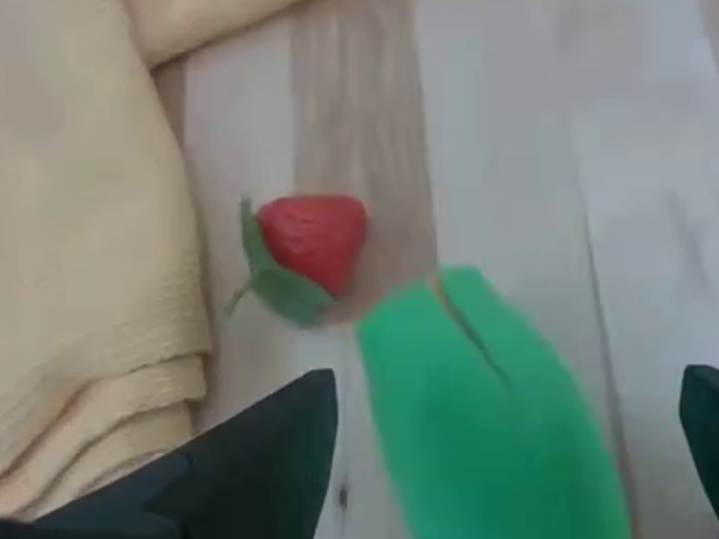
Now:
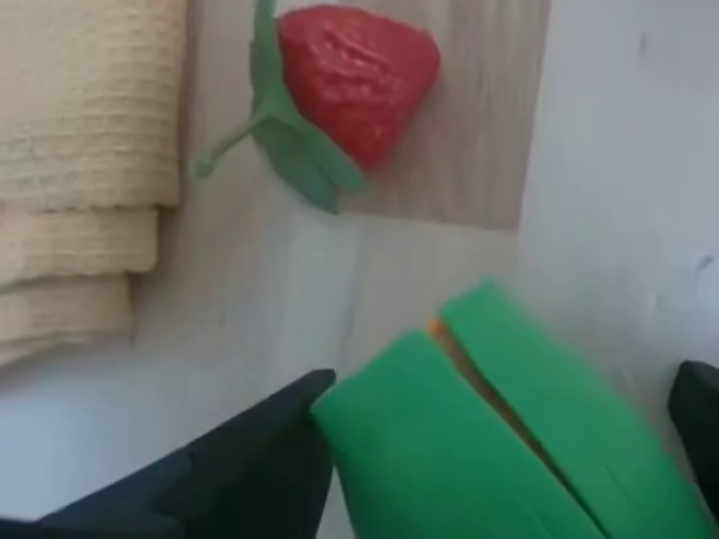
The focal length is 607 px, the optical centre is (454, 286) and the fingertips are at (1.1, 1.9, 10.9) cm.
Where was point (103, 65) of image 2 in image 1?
[152, 268]
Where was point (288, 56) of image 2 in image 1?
[266, 233]
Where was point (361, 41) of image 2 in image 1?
[311, 214]
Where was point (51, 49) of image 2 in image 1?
[116, 268]
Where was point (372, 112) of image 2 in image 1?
[328, 253]
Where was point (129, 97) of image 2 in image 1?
[171, 285]
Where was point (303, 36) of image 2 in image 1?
[273, 219]
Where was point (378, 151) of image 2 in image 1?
[337, 277]
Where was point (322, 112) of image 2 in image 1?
[295, 260]
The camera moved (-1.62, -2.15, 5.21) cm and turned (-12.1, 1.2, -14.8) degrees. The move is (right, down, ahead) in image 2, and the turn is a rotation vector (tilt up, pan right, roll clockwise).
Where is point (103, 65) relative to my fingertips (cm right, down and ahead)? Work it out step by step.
In image 1: (152, 268)
Lens distortion: small
With the camera's turn undone = (152, 268) rotated by (12.1, -1.2, 14.8) degrees = (155, 54)
Disparity in x = 155 - 103 = 52 px
Pixels from centre = 155 - 454 = -299 px
Depth = (focal length * move right - pixels from centre * move ahead) / disparity = (607 * (-1.62) - (-299) * 5.21) / 52 = (-983.34 - (-1557.79)) / 52 = 574.45 / 52 = 11.0 cm
Right of the camera = (x - centre x) * depth / focal length = (103 - 454) * 11.0 / 607 = -6.4 cm
Down from the camera = (y - centre y) * depth / focal length = (65 - 286) * 11.0 / 607 = -4.0 cm
Offset = (right, down, depth) - fingertips = (-6.4, -4.0, 11.0) - (1.1, 1.9, 10.9) = (-7.5, -5.9, 0.1) cm
Between the fingers? no
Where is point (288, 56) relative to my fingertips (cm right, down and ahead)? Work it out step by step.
In image 1: (266, 233)
Lens distortion: small
With the camera's turn undone = (266, 233) rotated by (12.1, -1.2, 14.8) degrees = (280, 48)
Disparity in x = 280 - 288 = -8 px, too small to triangulate
Depth ≈ 9.9 cm
Right of the camera = (x - centre x) * depth / focal length = (288 - 454) * 9.9 / 607 = -2.7 cm
Down from the camera = (y - centre y) * depth / focal length = (56 - 286) * 9.9 / 607 = -3.8 cm
Offset = (right, down, depth) - fingertips = (-2.7, -3.8, 9.9) - (1.1, 1.9, 10.9) = (-3.8, -5.7, -1.0) cm
Between the fingers? no
